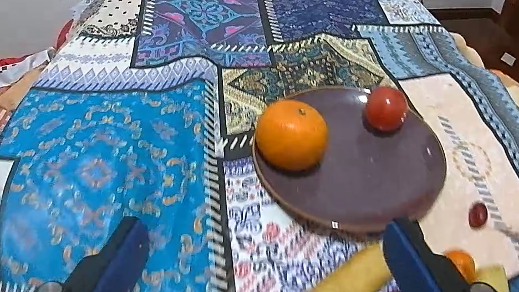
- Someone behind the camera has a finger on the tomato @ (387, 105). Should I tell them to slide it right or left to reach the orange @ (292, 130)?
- Left
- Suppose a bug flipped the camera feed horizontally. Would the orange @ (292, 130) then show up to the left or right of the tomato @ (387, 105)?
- Right
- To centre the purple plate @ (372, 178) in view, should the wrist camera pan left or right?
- Right
